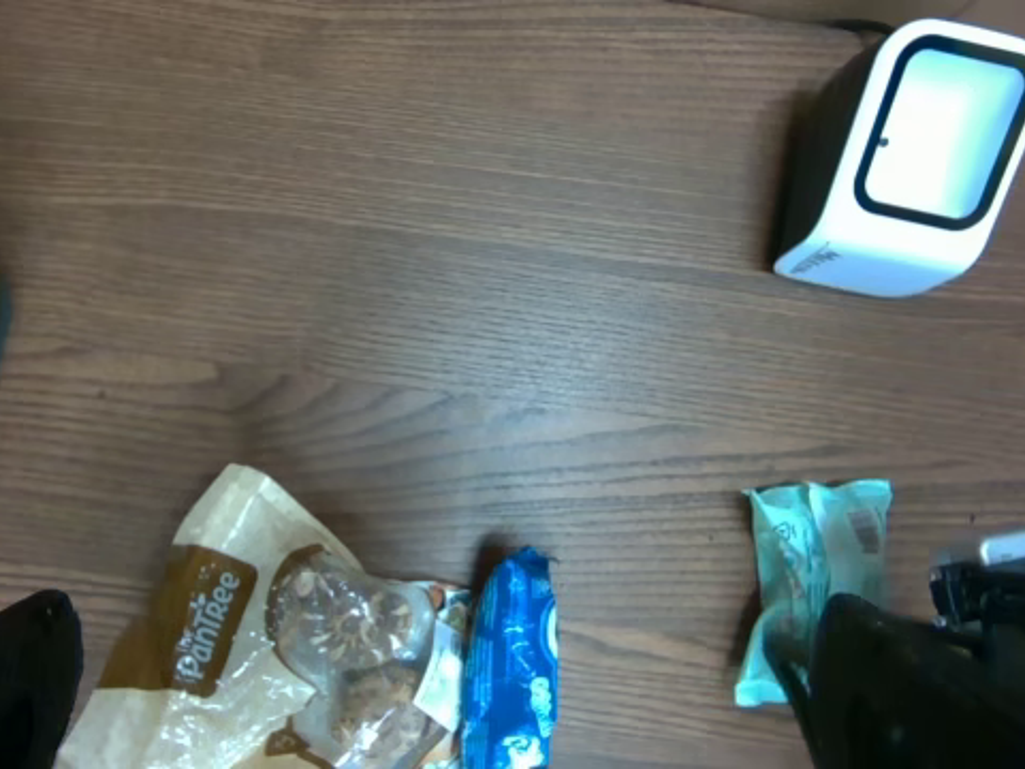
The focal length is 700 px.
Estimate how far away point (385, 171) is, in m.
0.405
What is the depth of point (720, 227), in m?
0.413
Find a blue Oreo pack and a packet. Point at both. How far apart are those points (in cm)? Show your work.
Blue Oreo pack: pixel (511, 658), depth ~ 34.9 cm
Packet: pixel (285, 669), depth ~ 34.8 cm
Gap across the image ~ 11.4 cm
Depth gap = 34.9 - 34.8 = 0.1 cm
Distance = sqrt(gap across the image**2 + depth gap**2) = sqrt(11.4**2 + 0.1**2) = 11.4 cm
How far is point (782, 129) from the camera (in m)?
0.419
